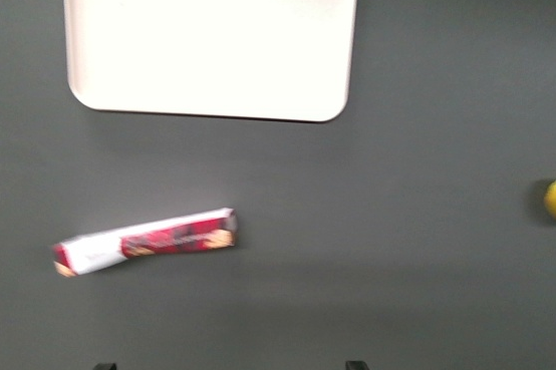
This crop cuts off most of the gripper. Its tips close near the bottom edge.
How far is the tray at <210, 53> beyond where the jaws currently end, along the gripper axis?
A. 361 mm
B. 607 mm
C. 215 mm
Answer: A
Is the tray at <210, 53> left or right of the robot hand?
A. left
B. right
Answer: A
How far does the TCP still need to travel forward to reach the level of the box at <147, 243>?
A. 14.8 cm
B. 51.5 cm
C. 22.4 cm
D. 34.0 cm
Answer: D
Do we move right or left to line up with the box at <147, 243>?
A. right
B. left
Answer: B
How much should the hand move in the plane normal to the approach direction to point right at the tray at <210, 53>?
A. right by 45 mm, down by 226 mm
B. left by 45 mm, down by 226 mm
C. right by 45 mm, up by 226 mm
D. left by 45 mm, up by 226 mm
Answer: D
